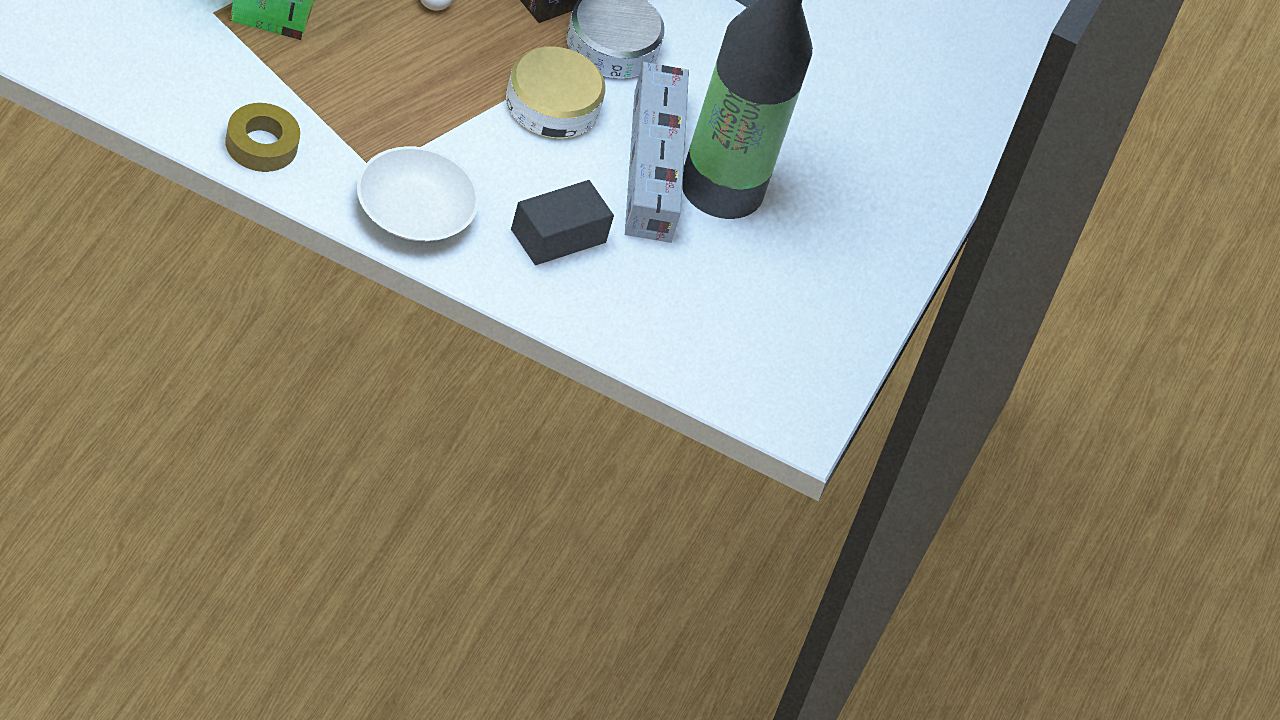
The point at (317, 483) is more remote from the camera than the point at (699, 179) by 2.9ft.
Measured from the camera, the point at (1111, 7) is 9.6ft away.
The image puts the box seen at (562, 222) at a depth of 10.7ft.
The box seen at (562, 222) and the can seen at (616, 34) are 0.8ft apart.
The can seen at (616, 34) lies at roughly 11.2ft from the camera.
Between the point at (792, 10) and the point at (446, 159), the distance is 1.1ft.
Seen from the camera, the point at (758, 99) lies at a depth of 10.6ft.
